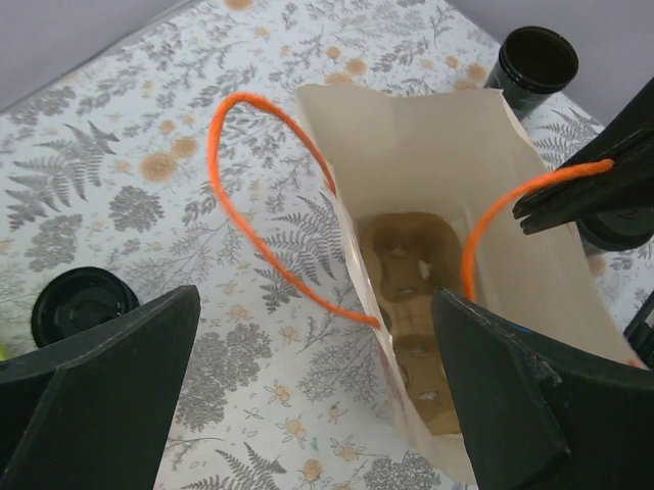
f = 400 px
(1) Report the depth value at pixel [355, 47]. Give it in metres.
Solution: Estimated at 0.571m.
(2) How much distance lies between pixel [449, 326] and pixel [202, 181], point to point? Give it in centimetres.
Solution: The distance is about 40.7cm.
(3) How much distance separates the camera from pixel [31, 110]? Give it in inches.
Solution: It's about 19.4in away.
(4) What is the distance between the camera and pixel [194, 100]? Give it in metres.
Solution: About 0.517m from the camera.
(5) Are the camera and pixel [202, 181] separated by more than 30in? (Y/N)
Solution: N.
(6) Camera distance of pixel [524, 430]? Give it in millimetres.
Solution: It's about 84mm away.
